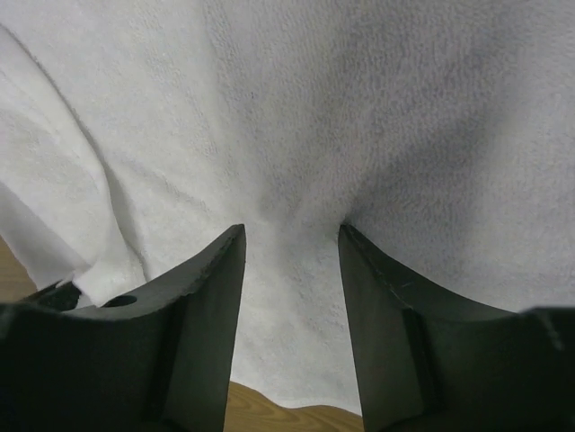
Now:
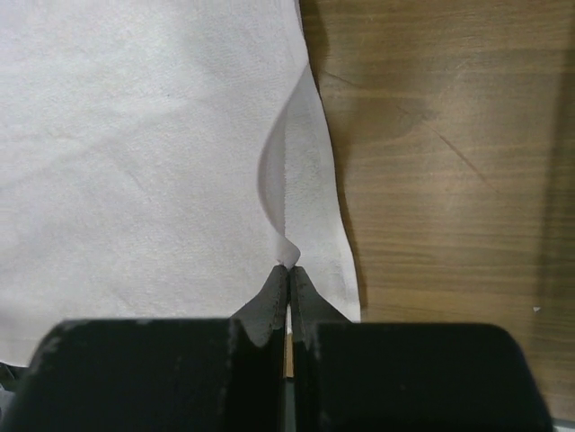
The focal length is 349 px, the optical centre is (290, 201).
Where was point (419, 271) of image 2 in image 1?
out of view
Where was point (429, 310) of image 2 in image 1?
out of view
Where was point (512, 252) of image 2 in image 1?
out of view
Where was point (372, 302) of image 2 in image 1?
out of view
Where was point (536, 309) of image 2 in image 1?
out of view
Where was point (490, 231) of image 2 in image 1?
out of view
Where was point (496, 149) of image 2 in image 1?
out of view
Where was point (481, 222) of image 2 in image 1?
out of view
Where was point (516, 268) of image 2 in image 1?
out of view
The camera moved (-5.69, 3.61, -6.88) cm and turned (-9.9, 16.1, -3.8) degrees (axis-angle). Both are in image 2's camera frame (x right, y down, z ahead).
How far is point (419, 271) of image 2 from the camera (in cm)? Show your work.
Same point in image 1: out of view, so can't triangulate
Estimated depth ≈ 26.5 cm
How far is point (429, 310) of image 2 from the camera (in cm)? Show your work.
Same point in image 1: out of view, so can't triangulate
Estimated depth ≈ 26.9 cm
